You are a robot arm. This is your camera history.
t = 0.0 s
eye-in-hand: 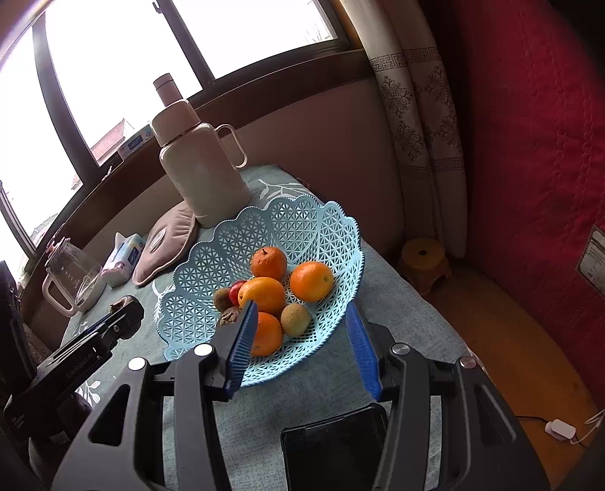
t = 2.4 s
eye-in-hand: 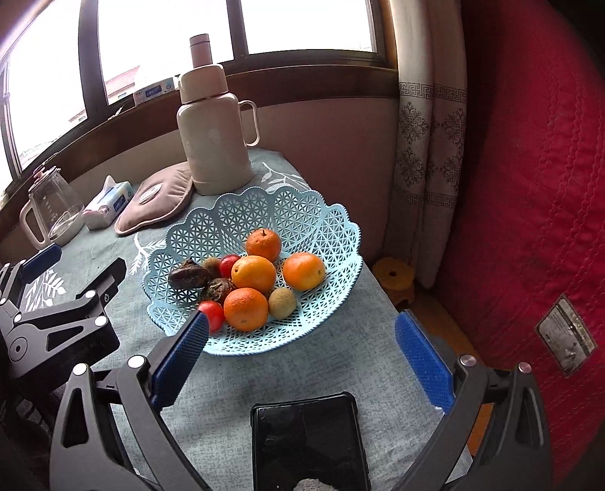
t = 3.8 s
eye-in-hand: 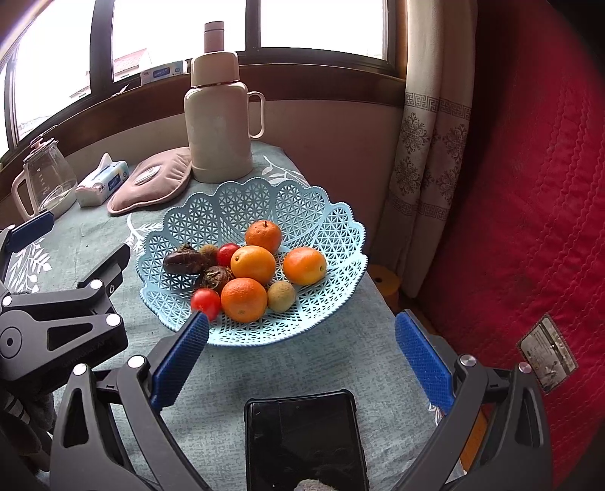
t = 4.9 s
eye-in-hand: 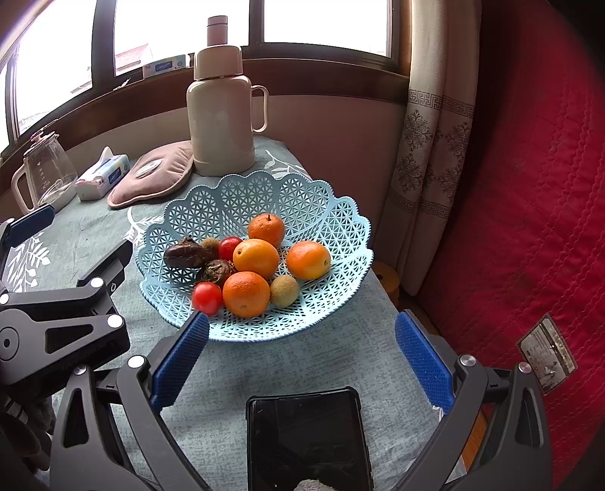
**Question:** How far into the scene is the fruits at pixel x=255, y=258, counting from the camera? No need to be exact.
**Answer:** 20cm from the camera.

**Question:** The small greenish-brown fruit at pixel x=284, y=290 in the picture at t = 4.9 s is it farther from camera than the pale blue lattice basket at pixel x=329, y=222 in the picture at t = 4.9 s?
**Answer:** No

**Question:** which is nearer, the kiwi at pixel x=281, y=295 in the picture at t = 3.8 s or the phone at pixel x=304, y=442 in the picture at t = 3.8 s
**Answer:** The phone is nearer the lens.

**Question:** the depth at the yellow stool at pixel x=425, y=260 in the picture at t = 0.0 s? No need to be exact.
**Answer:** Roughly 87cm.

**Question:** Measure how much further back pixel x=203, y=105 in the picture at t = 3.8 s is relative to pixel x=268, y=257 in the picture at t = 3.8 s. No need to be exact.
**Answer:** Estimated 10cm.

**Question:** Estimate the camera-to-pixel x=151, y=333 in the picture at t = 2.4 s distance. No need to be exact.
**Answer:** Roughly 20cm.

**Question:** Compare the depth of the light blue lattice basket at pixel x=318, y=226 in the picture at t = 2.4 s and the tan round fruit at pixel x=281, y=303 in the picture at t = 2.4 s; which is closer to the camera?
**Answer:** The tan round fruit is the nearer one.

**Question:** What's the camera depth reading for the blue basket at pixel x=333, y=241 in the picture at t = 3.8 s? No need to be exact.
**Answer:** About 24cm.

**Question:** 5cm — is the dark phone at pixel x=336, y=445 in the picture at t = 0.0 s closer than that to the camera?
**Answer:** No

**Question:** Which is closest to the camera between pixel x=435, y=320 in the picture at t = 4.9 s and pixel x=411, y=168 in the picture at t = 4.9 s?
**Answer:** That's pixel x=411, y=168 in the picture at t = 4.9 s.

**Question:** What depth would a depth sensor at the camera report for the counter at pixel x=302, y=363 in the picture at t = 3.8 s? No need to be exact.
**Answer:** About 17cm.

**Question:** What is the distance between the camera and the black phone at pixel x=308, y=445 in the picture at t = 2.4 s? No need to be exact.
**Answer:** Roughly 11cm from the viewpoint.

